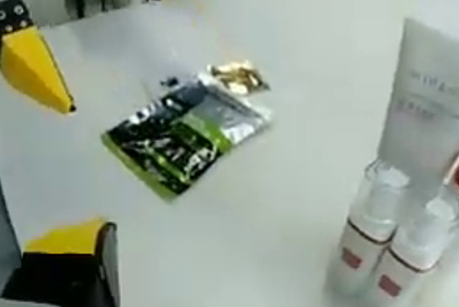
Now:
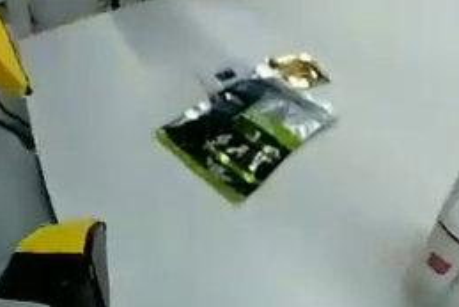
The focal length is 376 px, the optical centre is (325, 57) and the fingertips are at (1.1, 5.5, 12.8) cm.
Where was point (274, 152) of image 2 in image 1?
[208, 155]
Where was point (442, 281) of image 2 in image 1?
[357, 276]
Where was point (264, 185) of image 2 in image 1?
[196, 185]
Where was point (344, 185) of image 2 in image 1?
[273, 185]
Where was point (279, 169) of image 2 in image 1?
[211, 170]
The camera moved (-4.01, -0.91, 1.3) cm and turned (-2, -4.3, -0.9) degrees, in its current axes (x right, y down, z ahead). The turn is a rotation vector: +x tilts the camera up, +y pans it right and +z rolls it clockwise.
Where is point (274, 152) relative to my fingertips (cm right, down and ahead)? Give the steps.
In image 1: (208, 155)
Lens distortion: too large to triangulate
Estimated depth ≈ 33.7 cm
Right of the camera ≈ -4.7 cm
Down from the camera ≈ 8.8 cm
Offset = (right, down, depth) − fingertips = (-4.7, 8.8, 33.7) − (1.1, 5.5, 12.8) = (-5.8, 3.3, 20.9) cm
Between the fingers? no
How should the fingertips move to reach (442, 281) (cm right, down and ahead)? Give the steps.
In image 1: (357, 276)
Lens distortion: too large to triangulate
Estimated depth ≈ 20.1 cm
Right of the camera ≈ 7.4 cm
Down from the camera ≈ 14.3 cm
Offset = (right, down, depth) − fingertips = (7.4, 14.3, 20.1) − (1.1, 5.5, 12.8) = (6.3, 8.8, 7.3) cm
Between the fingers? no
